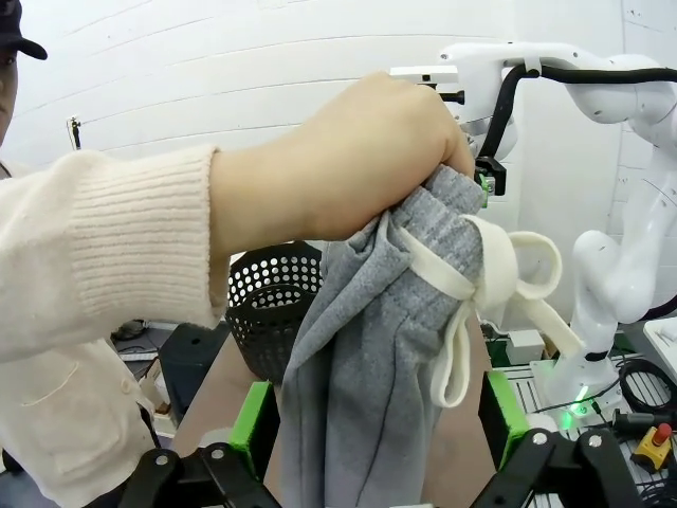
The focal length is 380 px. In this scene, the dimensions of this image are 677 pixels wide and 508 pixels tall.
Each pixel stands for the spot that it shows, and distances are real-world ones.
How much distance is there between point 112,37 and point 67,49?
0.361 m

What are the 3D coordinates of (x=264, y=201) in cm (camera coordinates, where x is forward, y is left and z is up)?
(14.6, 2.8, 2.2)

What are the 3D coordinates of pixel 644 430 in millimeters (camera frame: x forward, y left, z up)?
(593, -692, -385)

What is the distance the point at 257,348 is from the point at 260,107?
1257 mm

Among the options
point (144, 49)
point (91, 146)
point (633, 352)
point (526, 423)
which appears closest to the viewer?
point (526, 423)

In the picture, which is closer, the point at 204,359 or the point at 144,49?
the point at 204,359

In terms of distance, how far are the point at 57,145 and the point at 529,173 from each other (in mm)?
2580

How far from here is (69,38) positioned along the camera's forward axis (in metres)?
1.487

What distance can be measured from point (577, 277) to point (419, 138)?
2.335ft

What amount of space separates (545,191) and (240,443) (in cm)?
182.9

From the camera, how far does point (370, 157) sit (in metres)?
0.151

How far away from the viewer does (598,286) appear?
597 mm

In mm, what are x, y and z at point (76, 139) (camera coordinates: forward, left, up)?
(1459, 1236, 569)

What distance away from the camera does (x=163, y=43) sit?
149.4 centimetres

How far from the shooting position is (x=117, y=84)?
5.255 ft

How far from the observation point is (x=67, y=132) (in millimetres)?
1752

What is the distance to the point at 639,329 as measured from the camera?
0.912 m

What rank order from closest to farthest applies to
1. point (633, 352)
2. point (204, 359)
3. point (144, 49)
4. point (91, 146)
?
1. point (633, 352)
2. point (204, 359)
3. point (144, 49)
4. point (91, 146)

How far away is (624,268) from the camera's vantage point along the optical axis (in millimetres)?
532

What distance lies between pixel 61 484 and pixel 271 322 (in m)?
0.478

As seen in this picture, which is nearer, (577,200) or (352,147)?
(352,147)

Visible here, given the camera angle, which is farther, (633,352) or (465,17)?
(465,17)

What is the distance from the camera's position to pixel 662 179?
45.5cm
